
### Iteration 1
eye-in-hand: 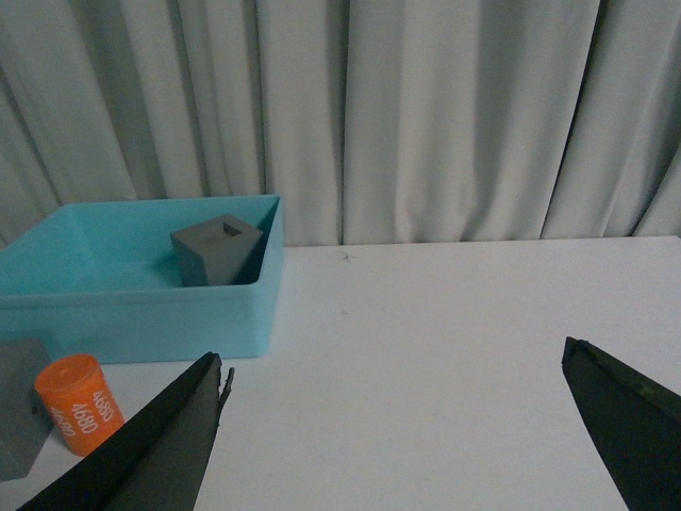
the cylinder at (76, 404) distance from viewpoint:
354 millimeters

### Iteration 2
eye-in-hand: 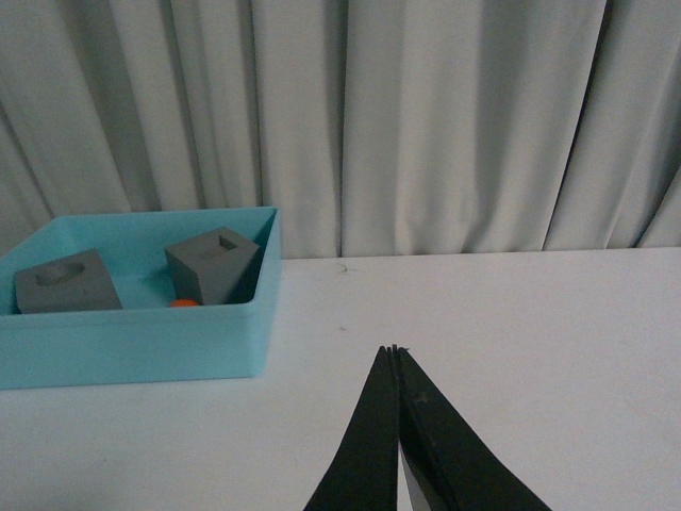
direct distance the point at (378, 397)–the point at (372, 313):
502 millimeters
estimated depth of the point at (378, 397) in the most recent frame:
79 millimeters
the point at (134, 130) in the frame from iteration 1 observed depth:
614 millimeters
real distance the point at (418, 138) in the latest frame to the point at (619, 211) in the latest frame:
349 millimeters
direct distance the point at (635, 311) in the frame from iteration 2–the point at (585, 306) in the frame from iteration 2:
63 millimeters
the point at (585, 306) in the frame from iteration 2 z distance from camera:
582 millimeters
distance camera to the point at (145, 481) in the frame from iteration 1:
68 millimeters
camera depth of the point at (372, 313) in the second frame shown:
578 millimeters
